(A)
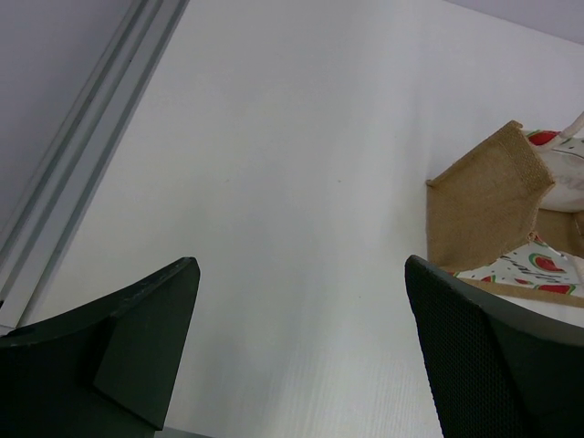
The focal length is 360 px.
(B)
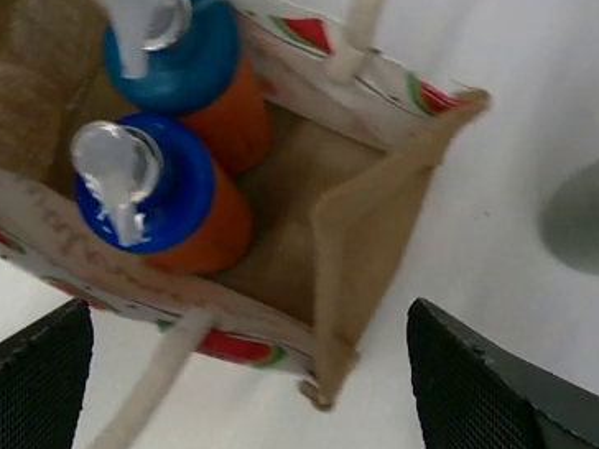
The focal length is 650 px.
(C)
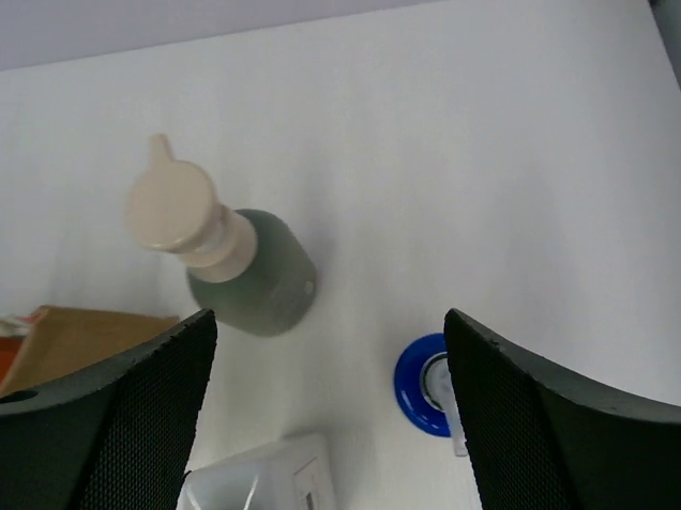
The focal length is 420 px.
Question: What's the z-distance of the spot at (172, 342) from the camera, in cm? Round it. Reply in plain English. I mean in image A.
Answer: Looks like 12 centimetres.

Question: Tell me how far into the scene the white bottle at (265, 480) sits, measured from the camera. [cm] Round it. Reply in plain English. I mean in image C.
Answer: It's 20 centimetres away.

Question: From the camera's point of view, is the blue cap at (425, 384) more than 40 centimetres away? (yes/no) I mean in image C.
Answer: no

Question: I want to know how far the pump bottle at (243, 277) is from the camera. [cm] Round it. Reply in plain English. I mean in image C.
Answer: I'd say 26 centimetres.

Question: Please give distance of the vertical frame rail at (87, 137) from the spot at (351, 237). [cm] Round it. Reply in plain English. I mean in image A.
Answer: It comes to 35 centimetres.

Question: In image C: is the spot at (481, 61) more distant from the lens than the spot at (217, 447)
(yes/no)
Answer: yes

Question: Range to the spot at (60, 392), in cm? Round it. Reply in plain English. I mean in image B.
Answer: About 12 centimetres from the camera.

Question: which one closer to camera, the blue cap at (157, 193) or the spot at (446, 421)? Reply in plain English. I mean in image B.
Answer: The spot at (446, 421) sits closer.

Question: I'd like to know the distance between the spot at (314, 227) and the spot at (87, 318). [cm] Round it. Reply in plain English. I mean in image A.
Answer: Around 35 centimetres.

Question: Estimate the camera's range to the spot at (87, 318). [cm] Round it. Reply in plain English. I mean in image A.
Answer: That's 8 centimetres.

